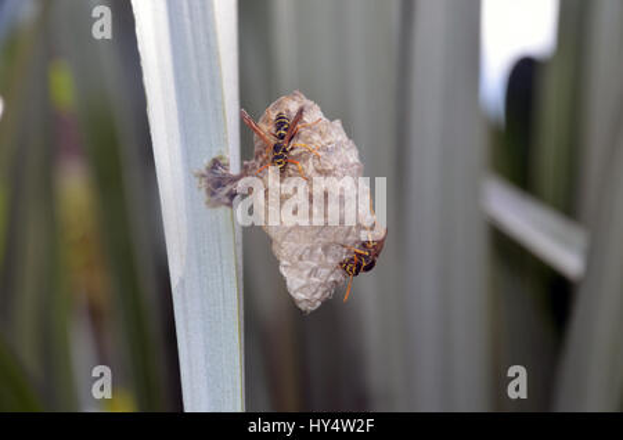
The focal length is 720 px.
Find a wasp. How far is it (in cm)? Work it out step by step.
Pixel: (363, 255)
Opposite edges: (344, 300), (371, 198)
Span in pixels = sqrt((371 - 344)^2 + (300 - 198)^2) = 106 px
True span: about 2.5 cm
Depth = focal length * true span / span in pixels = 720 * 2.5 / 106 = 17.0 cm
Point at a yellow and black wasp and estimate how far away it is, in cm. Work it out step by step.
Pixel: (281, 139)
Opposite edges: (242, 110), (306, 177)
Span in pixels = sqrt((306 - 242)^2 + (177 - 110)^2) = 93 px
True span: about 2.1 cm
Depth = focal length * true span / span in pixels = 720 * 2.1 / 93 = 16.3 cm
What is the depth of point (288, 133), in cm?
16.2
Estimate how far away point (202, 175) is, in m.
0.146
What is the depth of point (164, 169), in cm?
14.6
